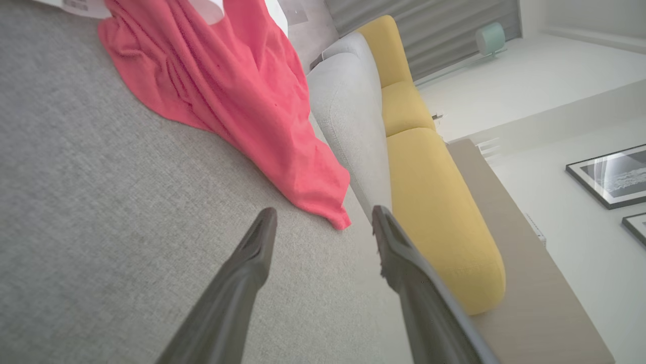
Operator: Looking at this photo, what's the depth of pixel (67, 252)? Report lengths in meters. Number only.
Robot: 0.098
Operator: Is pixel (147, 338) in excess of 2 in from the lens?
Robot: yes
